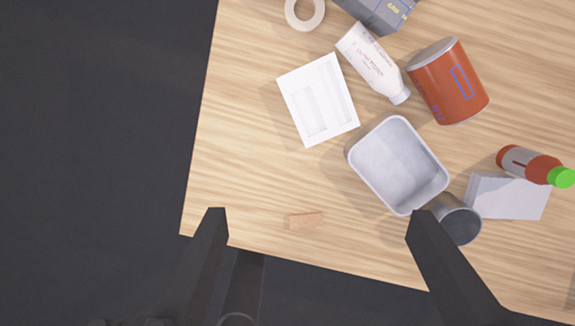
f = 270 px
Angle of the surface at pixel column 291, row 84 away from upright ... 90°
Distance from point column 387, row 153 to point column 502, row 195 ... 21 centimeters
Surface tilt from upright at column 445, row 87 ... 62°
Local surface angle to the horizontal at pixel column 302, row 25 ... 0°
